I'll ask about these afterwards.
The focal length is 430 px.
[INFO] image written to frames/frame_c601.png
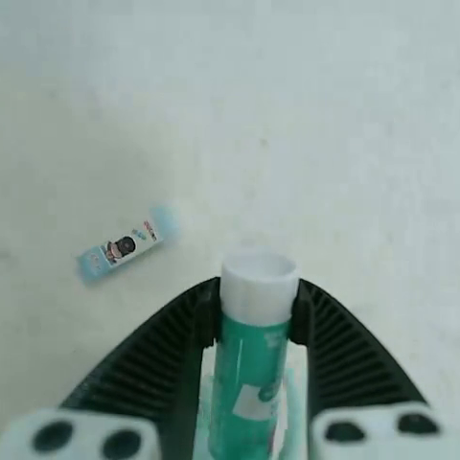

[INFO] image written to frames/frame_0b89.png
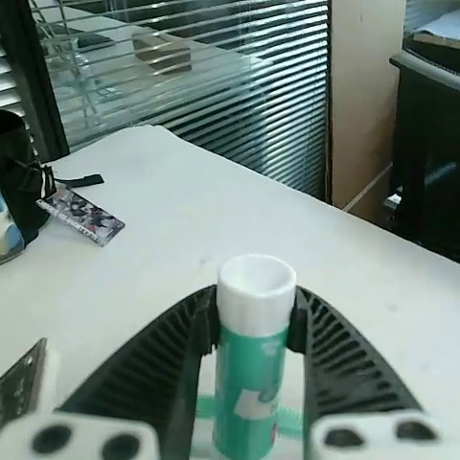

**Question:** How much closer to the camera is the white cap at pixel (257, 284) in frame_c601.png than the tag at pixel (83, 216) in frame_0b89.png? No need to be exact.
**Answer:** 0.44 m

